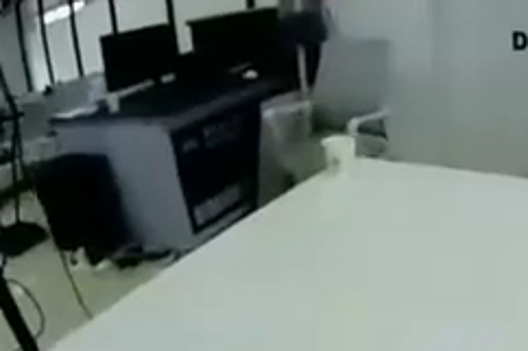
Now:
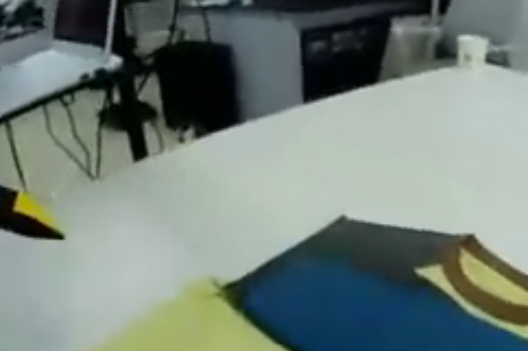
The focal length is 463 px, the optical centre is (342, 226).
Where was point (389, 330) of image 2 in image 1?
out of view
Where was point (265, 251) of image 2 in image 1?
out of view
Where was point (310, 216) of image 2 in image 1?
out of view
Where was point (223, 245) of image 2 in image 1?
out of view
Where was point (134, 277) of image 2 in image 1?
out of view
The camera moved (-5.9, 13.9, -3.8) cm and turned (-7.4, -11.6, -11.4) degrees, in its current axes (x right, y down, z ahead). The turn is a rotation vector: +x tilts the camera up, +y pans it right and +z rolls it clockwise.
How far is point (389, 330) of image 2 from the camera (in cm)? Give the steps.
Same point in image 1: out of view, so can't triangulate
Estimated depth ≈ 32.7 cm
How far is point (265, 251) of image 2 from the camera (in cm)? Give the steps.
Same point in image 1: out of view, so can't triangulate
Estimated depth ≈ 42.1 cm
